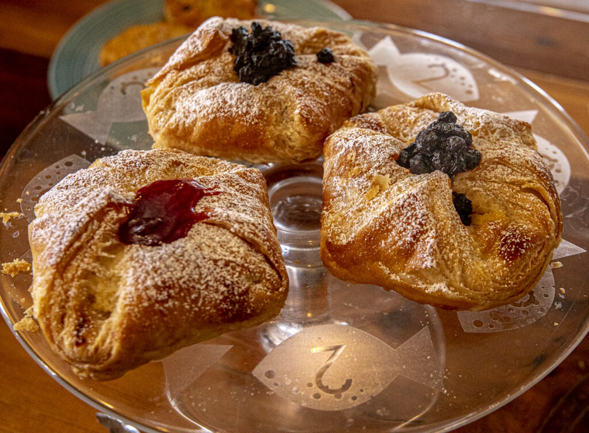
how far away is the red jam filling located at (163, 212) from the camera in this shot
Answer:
329 millimetres
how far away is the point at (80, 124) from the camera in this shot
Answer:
424 millimetres
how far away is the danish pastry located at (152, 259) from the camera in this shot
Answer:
314 millimetres
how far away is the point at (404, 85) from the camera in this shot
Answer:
460 millimetres
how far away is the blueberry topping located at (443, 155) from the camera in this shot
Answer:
351 millimetres
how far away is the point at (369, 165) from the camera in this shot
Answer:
355 millimetres
